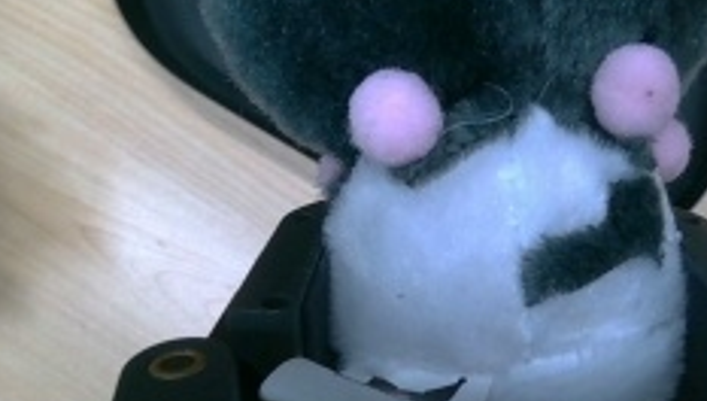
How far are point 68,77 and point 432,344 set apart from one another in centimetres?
32.5

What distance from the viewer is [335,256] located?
0.291ft

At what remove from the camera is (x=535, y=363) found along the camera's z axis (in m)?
0.07

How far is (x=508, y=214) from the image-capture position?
0.234 feet

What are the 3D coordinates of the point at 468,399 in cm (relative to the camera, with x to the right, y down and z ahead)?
(1.4, 2.4, 7.6)

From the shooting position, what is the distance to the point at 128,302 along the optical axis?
347 millimetres

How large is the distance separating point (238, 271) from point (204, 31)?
4.64 inches

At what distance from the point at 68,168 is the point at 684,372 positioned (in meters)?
0.33

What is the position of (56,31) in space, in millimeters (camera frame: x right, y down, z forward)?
(-148, -85, 356)

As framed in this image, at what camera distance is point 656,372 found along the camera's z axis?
79 mm

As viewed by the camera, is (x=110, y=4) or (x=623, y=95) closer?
(x=623, y=95)

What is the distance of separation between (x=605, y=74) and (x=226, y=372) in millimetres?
52

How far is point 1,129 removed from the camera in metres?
0.36

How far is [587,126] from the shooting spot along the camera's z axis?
0.07 m

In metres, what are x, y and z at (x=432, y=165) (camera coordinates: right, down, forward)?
(0.009, -0.004, 0.075)

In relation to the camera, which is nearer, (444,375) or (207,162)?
(444,375)

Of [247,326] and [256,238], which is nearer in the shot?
[247,326]

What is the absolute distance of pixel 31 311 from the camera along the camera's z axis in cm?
35.9

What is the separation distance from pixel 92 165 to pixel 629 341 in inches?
12.69

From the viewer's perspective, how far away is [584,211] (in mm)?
72

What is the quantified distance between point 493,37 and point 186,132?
288 mm
